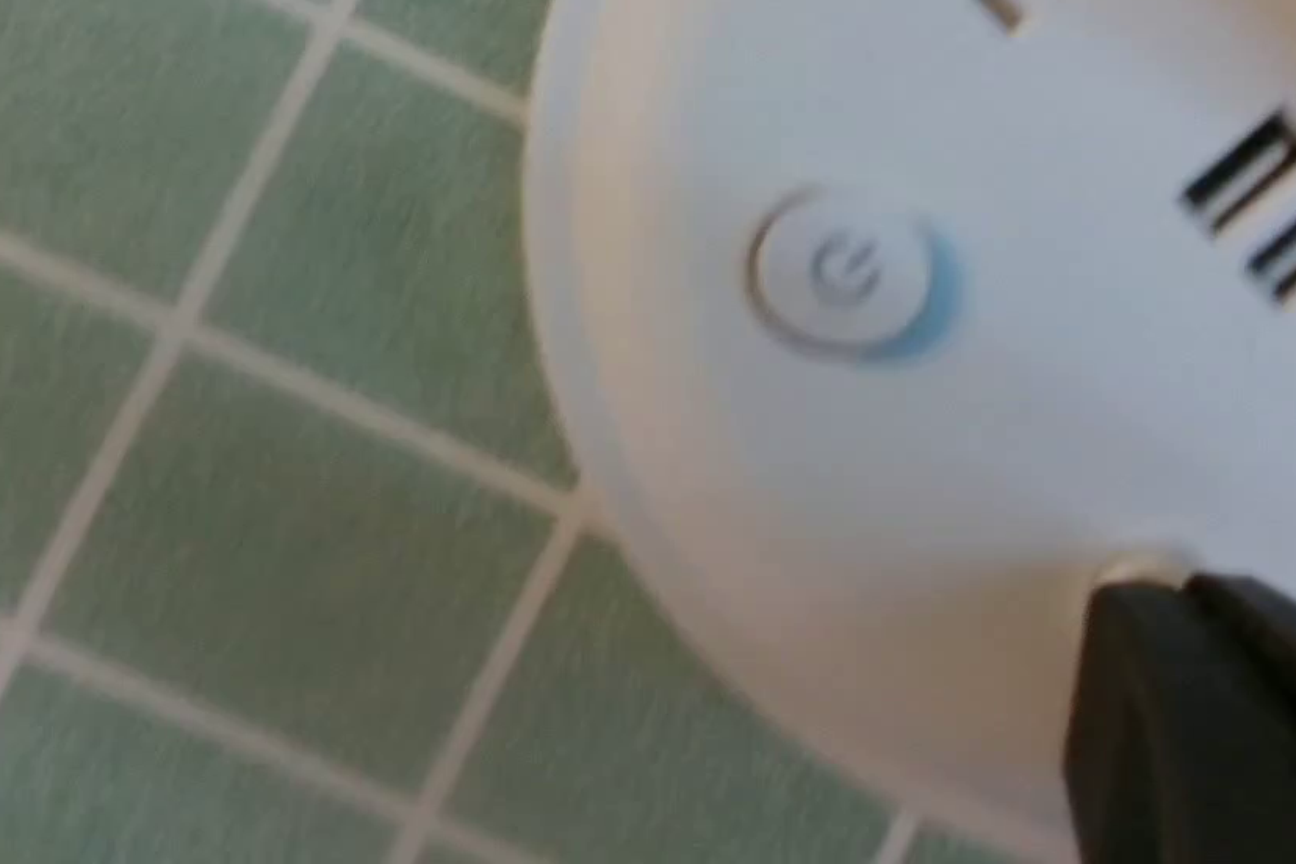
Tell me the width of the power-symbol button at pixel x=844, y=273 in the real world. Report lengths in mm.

16 mm.

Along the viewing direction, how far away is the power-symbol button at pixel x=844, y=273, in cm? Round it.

12 cm.

